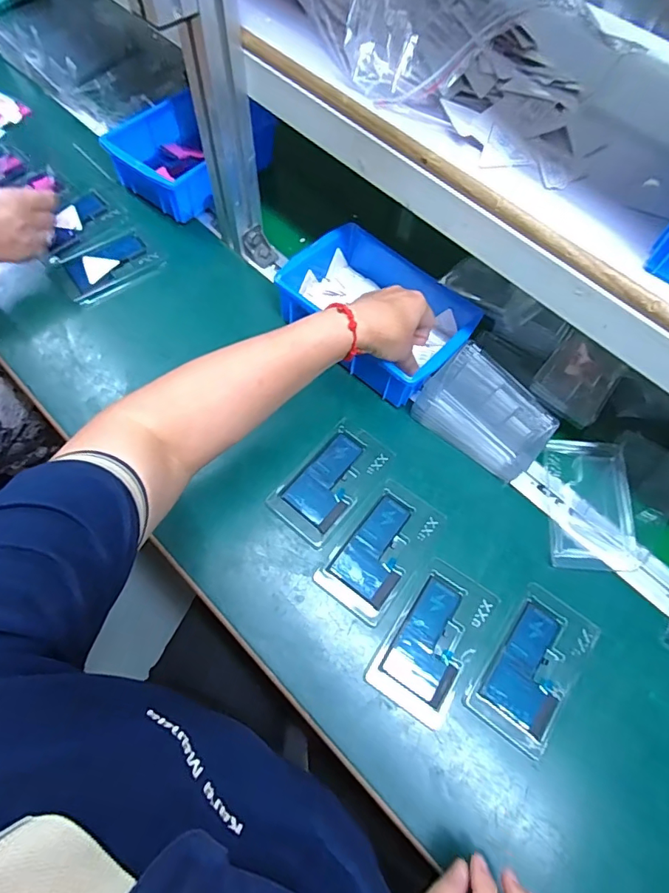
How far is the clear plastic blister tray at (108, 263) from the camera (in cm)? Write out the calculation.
Edges: (63, 288), (149, 247)
True size ≈ 11.8 cm
Size in the image = √((149 - 63)² + (288 - 247)²) = 95 px
Focal length ≈ 480 px
Distance from the camera = focal length × true size / size in the image = 480 × 11.8 / 95 = 59.6 cm
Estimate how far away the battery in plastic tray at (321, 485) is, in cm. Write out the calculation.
Edges: (370, 435), (291, 527)
True size ≈ 12.4 cm
Size in the image = √((370 - 291)² + (527 - 435)²) = 121 px
Distance from the camera = focal length × true size / size in the image = 480 × 12.4 / 121 = 49.2 cm
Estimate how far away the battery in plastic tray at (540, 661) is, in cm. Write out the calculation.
Edges: (573, 609), (498, 732)
True size ≈ 12.7 cm
Size in the image = √((573 - 498)² + (732 - 609)²) = 144 px
Distance from the camera = focal length × true size / size in the image = 480 × 12.7 / 144 = 42.3 cm
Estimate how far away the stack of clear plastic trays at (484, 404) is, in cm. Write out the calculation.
Edges: (434, 373), (535, 460)
True size ≈ 14.0 cm
Size in the image = √((535 - 434)² + (460 - 373)²) = 133 px
Distance from the camera = focal length × true size / size in the image = 480 × 14.0 / 133 = 50.5 cm
